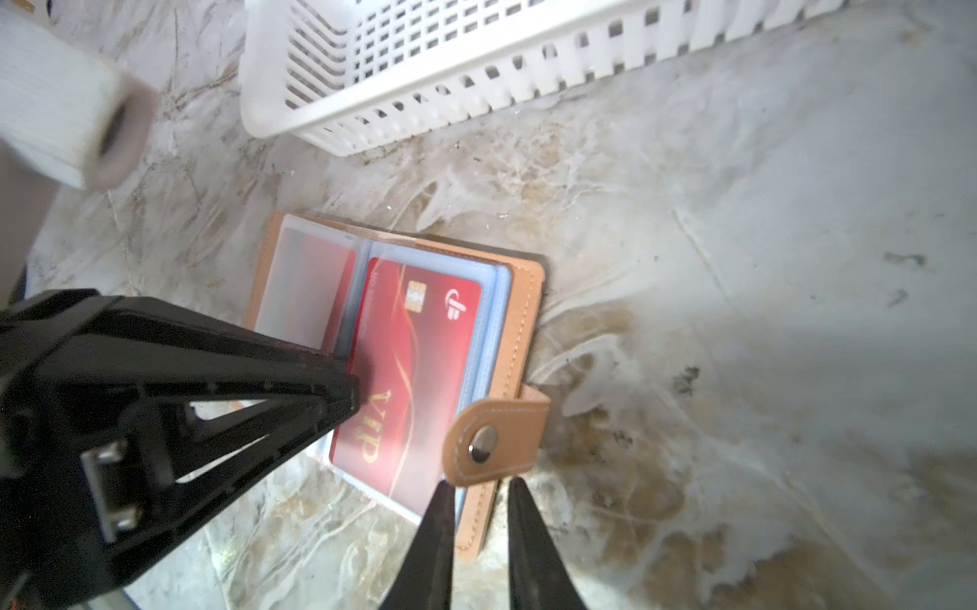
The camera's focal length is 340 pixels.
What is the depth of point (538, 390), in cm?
12.2
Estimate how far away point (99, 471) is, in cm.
9.1
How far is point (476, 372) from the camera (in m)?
0.12
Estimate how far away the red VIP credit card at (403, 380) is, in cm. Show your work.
Real span ≈ 8.5 cm
Edge pixels: (380, 492), (427, 270)
Span in pixels = √((427 − 380)² + (492 − 270)²) = 227 px
Depth = focal length × real span ÷ span in pixels = 340 × 8.5 ÷ 227 = 12.7 cm
